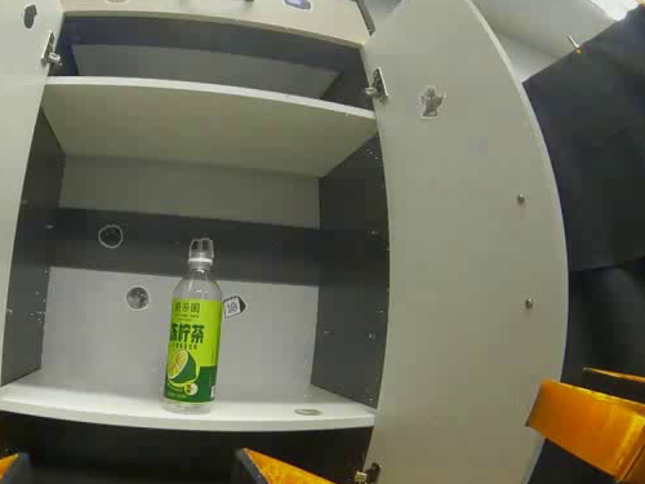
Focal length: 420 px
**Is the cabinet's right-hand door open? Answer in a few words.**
Yes, it's open.

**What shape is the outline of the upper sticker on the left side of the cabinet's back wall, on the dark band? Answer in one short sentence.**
It is roughly circular.

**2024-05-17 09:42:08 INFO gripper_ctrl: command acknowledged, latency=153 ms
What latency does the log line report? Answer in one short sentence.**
The reported latency is 153 ms.

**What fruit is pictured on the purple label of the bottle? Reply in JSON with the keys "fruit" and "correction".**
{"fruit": "lemon or lime", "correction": "The label is green, not purple."}

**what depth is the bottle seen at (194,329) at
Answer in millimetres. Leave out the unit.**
419

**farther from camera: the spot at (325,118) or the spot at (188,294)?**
spot at (325,118)

